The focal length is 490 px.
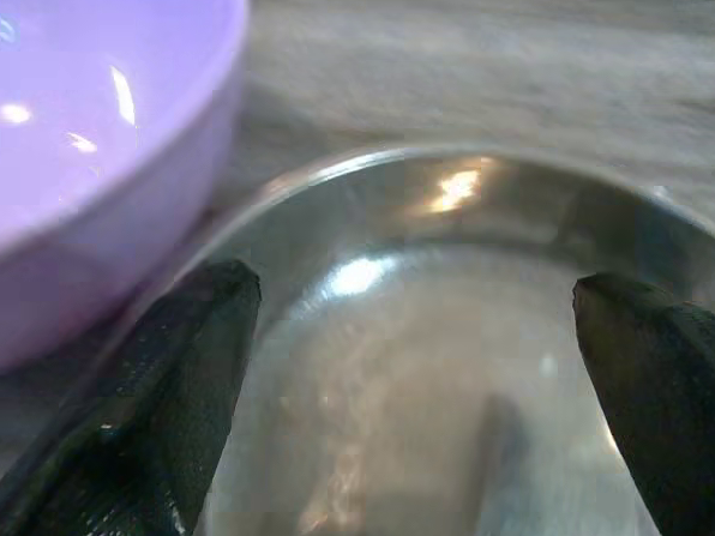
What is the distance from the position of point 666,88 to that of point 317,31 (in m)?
0.15

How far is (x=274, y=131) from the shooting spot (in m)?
0.16

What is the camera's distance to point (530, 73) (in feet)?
0.65

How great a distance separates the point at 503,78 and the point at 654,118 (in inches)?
2.40

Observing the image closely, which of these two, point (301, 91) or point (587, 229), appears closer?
point (587, 229)

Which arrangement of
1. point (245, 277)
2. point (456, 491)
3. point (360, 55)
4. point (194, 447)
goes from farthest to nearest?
point (360, 55) > point (456, 491) > point (245, 277) > point (194, 447)

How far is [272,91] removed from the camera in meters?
0.18

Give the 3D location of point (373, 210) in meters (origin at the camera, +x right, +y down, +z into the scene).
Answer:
(0.005, -0.017, 0.141)

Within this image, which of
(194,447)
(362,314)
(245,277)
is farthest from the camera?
(362,314)

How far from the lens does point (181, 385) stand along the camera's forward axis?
65 millimetres

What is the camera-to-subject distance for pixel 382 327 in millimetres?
134

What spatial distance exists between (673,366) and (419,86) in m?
0.15

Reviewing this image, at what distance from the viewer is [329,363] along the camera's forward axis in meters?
0.13

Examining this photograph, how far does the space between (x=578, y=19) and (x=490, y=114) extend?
98 mm

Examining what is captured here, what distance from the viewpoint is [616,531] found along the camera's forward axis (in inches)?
4.33

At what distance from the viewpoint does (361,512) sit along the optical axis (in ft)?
0.37

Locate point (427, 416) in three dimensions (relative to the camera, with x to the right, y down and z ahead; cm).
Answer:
(1.8, 3.7, 12.2)

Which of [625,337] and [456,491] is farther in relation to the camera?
[456,491]

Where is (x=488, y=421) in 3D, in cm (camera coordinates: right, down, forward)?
(3.3, 3.8, 12.2)

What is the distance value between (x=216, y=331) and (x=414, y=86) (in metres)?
0.14

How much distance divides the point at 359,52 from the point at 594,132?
98 millimetres

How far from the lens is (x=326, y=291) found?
0.449ft

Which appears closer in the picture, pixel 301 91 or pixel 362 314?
pixel 362 314
